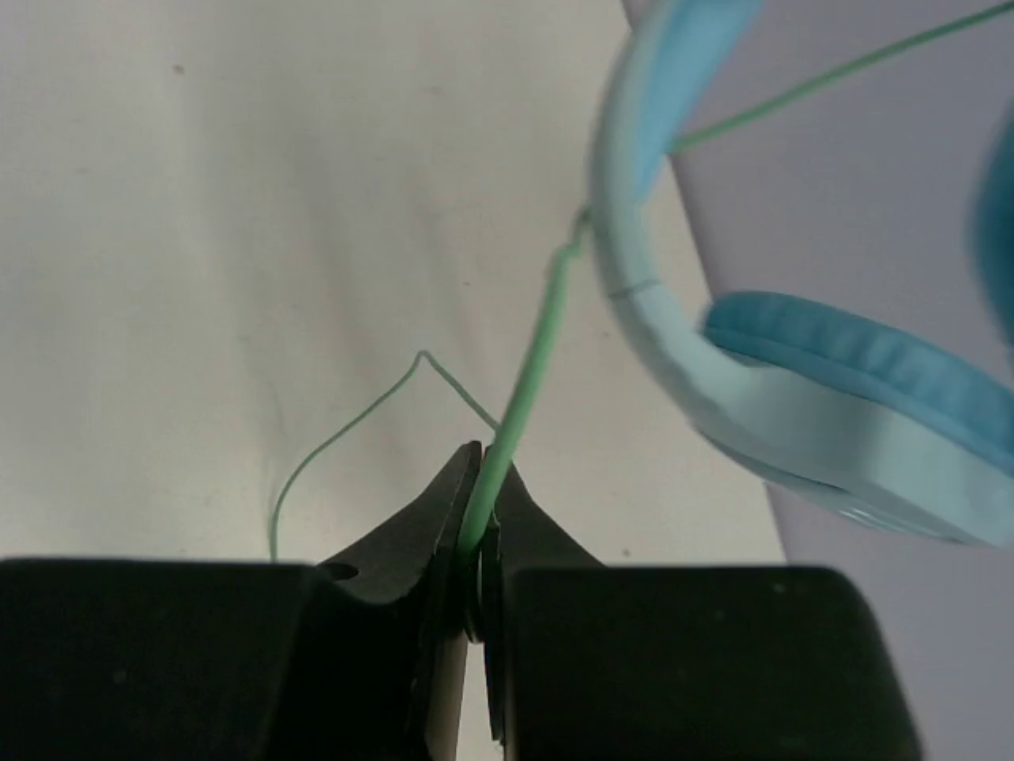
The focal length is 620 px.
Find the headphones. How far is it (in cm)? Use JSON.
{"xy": [846, 411], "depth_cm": 16.0}
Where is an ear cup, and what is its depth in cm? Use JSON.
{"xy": [853, 355], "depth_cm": 15.9}
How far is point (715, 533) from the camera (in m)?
0.639
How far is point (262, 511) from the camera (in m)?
0.419
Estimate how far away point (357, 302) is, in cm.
48.0
